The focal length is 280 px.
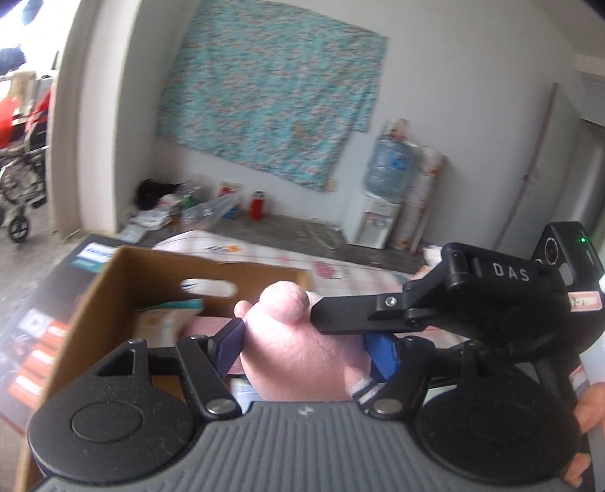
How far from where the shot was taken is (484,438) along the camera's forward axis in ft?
0.140

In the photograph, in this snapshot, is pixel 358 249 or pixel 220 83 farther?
pixel 358 249

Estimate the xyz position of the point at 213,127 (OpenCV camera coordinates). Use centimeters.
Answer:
(-58.2, -83.2, 160.7)

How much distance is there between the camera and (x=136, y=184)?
1477 mm

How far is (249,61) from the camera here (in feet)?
4.696

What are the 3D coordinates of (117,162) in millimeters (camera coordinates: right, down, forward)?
(-971, -494, 1168)

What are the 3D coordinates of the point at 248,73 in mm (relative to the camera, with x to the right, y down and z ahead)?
(-352, -1149, 1472)

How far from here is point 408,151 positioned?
1634 millimetres

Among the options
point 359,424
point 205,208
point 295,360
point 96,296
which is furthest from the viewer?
point 205,208

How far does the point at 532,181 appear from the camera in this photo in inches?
73.83

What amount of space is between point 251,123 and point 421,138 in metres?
1.178

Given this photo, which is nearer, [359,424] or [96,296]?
[359,424]

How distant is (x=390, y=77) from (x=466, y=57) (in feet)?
2.262

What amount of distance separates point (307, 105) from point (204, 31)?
2.813 feet

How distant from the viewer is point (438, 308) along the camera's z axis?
0.103 m

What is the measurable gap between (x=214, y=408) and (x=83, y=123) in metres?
1.582

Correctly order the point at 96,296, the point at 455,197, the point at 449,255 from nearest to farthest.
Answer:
the point at 449,255, the point at 96,296, the point at 455,197

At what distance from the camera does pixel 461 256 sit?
0.093m

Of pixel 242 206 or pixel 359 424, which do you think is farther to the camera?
pixel 242 206

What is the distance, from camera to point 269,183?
1.890m

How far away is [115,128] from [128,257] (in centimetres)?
113.7

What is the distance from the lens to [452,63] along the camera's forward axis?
1476mm

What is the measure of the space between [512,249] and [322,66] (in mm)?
2414
